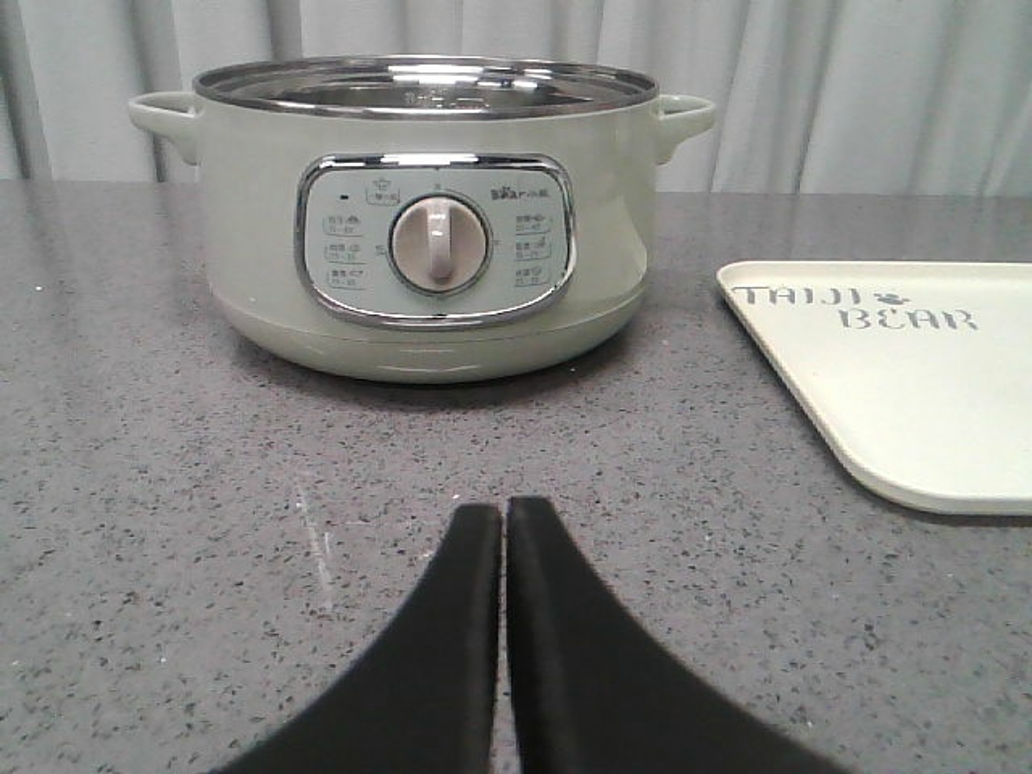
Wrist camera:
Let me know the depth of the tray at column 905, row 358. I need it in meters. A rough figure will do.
~0.42 m

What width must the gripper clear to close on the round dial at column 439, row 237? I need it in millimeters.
~39 mm

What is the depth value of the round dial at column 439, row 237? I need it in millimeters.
~320 mm

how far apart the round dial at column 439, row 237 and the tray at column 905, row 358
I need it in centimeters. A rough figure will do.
~27 cm

